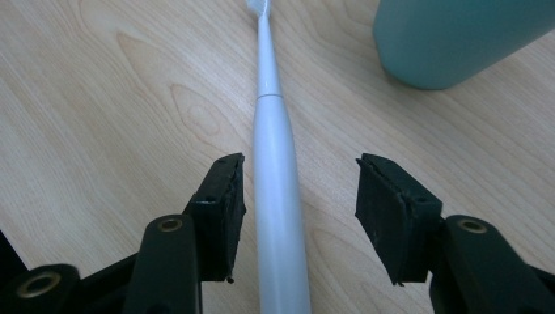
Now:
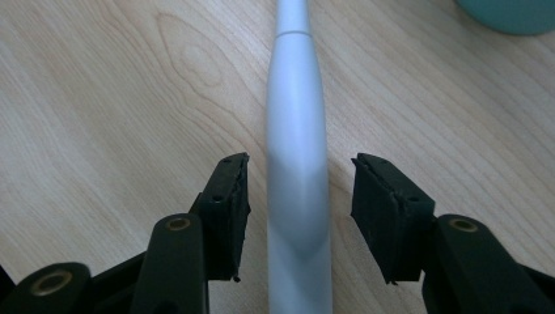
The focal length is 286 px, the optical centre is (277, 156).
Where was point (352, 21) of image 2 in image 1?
[313, 84]
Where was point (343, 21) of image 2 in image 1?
[306, 85]
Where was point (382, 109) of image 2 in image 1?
[339, 145]
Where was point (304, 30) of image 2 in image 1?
[277, 93]
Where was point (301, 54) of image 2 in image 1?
[276, 109]
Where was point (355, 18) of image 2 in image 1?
[314, 83]
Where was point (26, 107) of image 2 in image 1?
[69, 156]
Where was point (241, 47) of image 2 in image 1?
[233, 106]
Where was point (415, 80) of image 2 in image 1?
[361, 123]
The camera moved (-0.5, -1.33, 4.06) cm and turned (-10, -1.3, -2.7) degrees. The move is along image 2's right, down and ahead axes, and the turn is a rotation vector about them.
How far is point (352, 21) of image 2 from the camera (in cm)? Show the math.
Match in image 1: (313, 84)
Lens distortion: small
Corrected for the turn = (313, 84) rotated by (10, 1.3, 2.7) degrees = (327, 30)
Shift in x = 327 - 352 = -25 px
Pixels from centre = 327 - 277 = 50 px
Depth = (focal length * move right - pixels from centre * move ahead) / shift = (286 * (-0.5) - 50 * 4.06) / (-25) = (-143 - 203) / (-25) = -346 / (-25) = 13.8 cm
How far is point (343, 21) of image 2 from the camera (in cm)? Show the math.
Match in image 1: (306, 85)
Lens distortion: small
Corrected for the turn = (306, 85) rotated by (10, 1.3, 2.7) degrees = (319, 30)
Shift in x = 319 - 343 = -24 px
Pixels from centre = 319 - 277 = 42 px
Depth = (focal length * move right - pixels from centre * move ahead) / shift = (286 * (-0.5) - 42 * 4.06) / (-24) = (-143 - 170.52) / (-24) = -313.52 / (-24) = 13.1 cm
